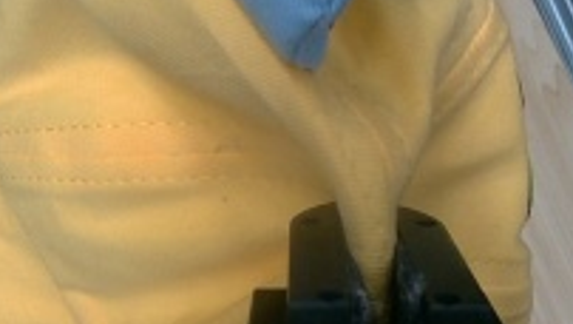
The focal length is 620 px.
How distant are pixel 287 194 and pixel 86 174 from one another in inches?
1.69

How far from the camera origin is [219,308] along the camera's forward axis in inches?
5.46

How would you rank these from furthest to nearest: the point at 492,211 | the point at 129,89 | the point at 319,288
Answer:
the point at 492,211 → the point at 129,89 → the point at 319,288

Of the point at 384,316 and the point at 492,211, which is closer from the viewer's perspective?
the point at 384,316

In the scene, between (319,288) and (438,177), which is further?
(438,177)

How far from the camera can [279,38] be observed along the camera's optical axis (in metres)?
0.090

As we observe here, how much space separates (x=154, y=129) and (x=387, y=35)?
0.162 feet

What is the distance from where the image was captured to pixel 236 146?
125mm

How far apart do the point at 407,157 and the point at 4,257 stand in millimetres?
152

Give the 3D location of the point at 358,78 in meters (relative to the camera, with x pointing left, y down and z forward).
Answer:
(-0.013, -0.014, 0.108)

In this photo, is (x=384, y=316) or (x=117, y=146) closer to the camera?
(x=384, y=316)

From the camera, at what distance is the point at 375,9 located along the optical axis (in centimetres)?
11.8

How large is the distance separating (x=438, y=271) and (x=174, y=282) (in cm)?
7.2

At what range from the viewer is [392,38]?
0.118 meters

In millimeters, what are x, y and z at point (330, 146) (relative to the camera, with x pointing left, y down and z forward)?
(-7, -2, 94)

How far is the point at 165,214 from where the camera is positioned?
5.14 inches

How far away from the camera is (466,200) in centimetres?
15.0

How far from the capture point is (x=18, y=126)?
141 millimetres

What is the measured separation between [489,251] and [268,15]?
90mm

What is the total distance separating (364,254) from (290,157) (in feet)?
0.108

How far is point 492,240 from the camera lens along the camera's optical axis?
0.492ft

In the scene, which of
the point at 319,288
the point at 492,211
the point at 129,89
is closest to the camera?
the point at 319,288

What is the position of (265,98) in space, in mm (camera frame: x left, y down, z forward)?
(3, -9, 95)
